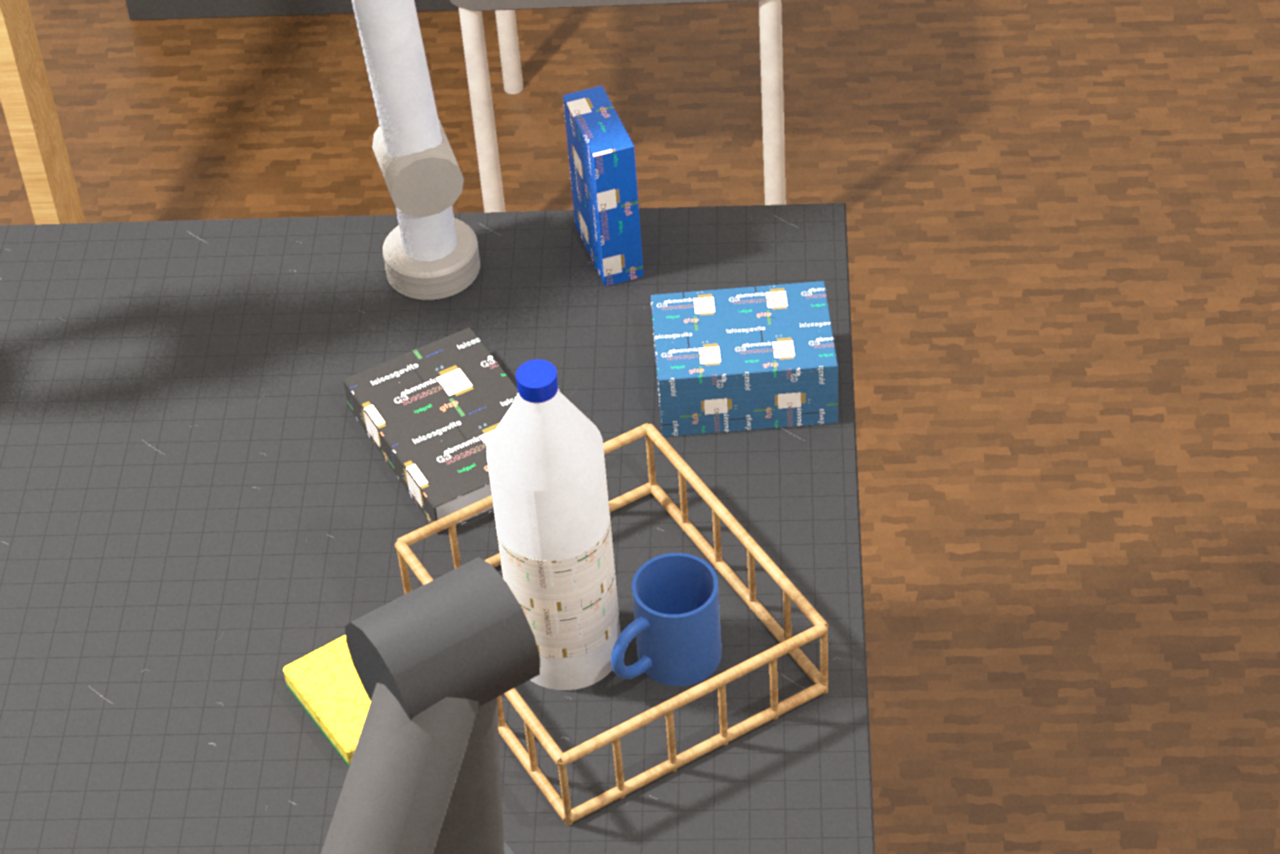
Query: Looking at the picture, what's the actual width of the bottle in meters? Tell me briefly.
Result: Best guess: 0.09 m.
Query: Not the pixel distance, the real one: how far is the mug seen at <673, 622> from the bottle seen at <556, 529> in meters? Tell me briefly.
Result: approx 0.14 m
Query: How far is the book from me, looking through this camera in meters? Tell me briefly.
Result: The book sits about 2.36 m away.
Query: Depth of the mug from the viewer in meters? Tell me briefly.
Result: Somewhere near 2.12 m.
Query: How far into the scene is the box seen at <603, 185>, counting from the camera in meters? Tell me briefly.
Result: 2.43 m or so.
